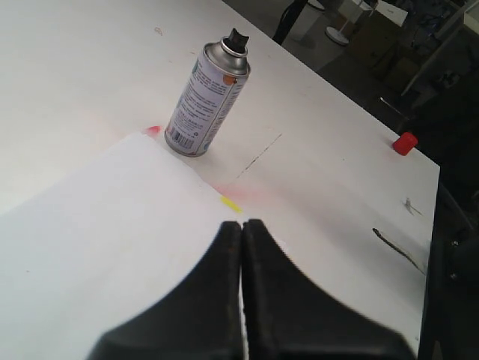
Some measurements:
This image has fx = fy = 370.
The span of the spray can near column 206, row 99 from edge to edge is 5.6 centimeters.
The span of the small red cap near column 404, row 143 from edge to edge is 4.6 centimeters.
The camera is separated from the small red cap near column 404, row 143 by 74.1 centimeters.
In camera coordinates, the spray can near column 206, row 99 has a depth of 40.3 centimeters.
